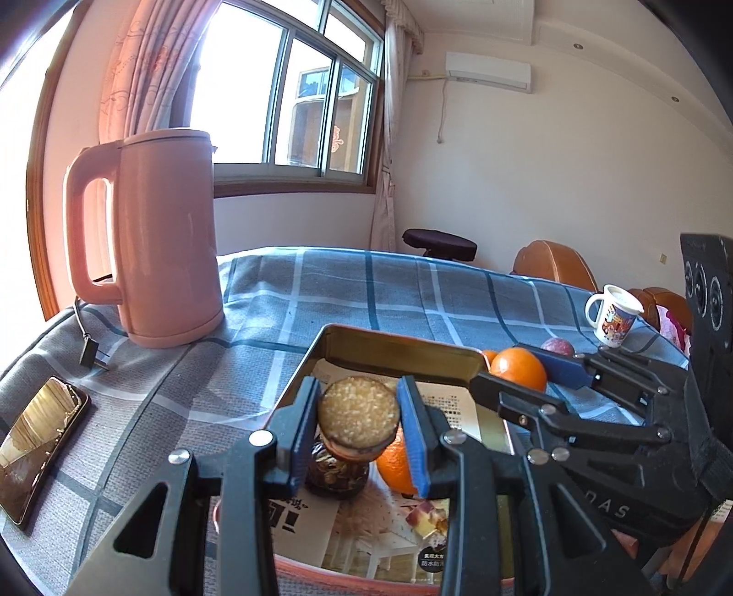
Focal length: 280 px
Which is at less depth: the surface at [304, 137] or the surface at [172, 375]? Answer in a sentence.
The surface at [172, 375] is closest.
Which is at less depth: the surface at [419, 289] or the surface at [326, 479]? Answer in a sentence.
The surface at [326, 479] is closest.
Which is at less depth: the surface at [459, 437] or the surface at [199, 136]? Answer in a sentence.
The surface at [459, 437] is closest.
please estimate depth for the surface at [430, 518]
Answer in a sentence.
I'd estimate 4.5 in.
